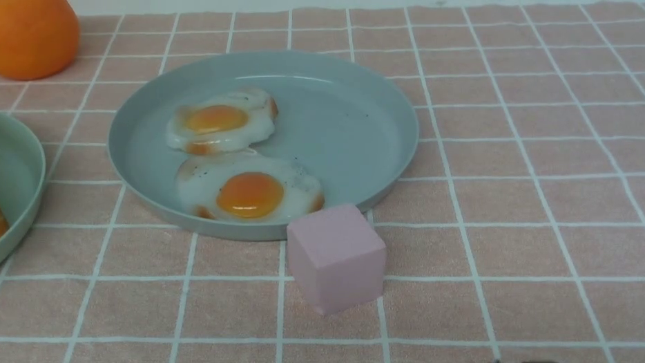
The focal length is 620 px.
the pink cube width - 48 mm
